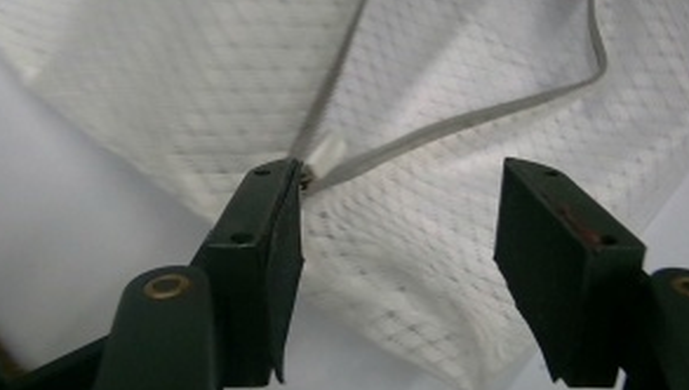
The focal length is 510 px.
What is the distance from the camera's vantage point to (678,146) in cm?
20.2

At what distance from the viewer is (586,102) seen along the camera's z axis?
20.4 cm

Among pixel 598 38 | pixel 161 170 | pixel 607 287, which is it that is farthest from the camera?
pixel 598 38

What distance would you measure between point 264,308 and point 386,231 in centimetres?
11.5

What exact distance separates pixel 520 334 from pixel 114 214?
0.500 ft

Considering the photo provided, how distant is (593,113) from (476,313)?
9.5 centimetres

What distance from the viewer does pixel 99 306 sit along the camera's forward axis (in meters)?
0.180

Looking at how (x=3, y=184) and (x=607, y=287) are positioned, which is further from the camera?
(x=3, y=184)

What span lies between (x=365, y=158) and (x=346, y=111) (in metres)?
0.020

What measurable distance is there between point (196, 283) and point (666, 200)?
0.194 meters

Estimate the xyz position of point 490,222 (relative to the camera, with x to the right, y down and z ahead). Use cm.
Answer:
(5.5, 1.0, 19.1)

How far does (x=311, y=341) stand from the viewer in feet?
0.593

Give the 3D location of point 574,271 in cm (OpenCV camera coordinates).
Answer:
(3.3, 1.1, 7.3)

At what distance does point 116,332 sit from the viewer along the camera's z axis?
6.2 centimetres

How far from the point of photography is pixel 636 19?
0.213 m

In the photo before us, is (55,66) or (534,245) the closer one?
(534,245)

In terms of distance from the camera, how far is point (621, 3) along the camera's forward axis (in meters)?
0.214

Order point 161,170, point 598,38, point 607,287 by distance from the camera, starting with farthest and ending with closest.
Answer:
point 598,38 → point 161,170 → point 607,287

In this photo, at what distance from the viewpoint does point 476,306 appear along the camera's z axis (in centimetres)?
18.5

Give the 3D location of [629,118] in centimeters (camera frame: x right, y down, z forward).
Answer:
(11.6, -3.1, 20.4)

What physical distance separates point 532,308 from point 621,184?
136mm

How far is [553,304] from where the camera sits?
80 mm

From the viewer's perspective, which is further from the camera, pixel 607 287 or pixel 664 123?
pixel 664 123
